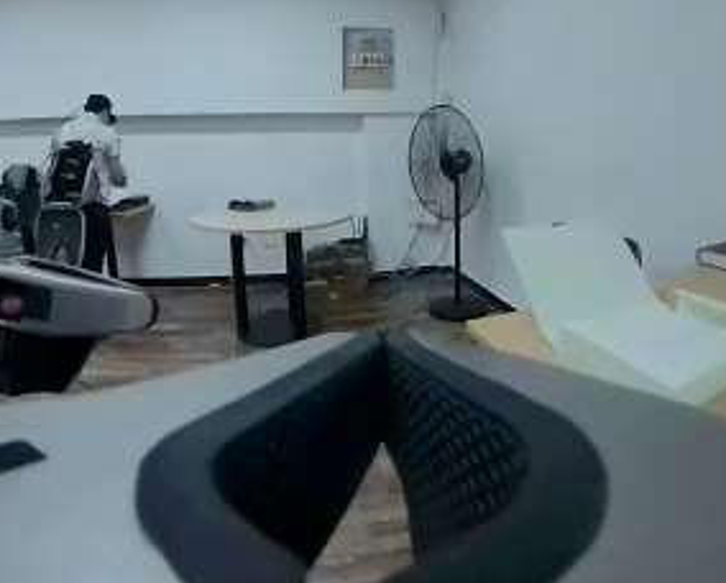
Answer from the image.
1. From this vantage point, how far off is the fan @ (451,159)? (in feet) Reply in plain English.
The estimated depth of the fan @ (451,159) from the camera is 8 feet.
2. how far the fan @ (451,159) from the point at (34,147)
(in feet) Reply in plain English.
The distance of the fan @ (451,159) from the point at (34,147) is about 11 feet.
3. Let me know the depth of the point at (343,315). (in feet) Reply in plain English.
The depth at the point at (343,315) is 9 feet.
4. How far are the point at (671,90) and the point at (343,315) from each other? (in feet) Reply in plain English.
In the real scene, the point at (671,90) and the point at (343,315) are separated by 7 feet, point to point.
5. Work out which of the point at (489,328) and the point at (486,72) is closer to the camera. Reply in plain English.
In the depth comparison of the point at (489,328) and the point at (486,72), the closer one is the point at (489,328).
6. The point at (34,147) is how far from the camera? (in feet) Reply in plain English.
The point at (34,147) sits 9 feet from the camera.
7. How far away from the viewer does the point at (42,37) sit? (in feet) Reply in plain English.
From the viewpoint of this photo, the point at (42,37) is 7 feet away.
